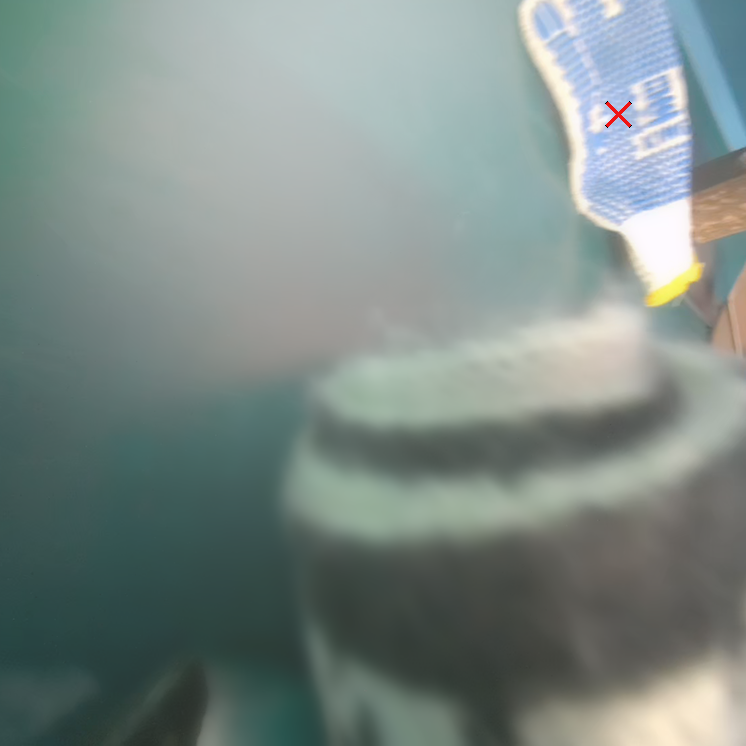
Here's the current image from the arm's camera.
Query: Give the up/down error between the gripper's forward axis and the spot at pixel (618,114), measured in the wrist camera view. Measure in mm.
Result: Up by 101 mm.
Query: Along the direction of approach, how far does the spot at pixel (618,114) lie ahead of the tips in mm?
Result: 189 mm.
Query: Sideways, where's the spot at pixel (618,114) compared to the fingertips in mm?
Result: Right by 94 mm.
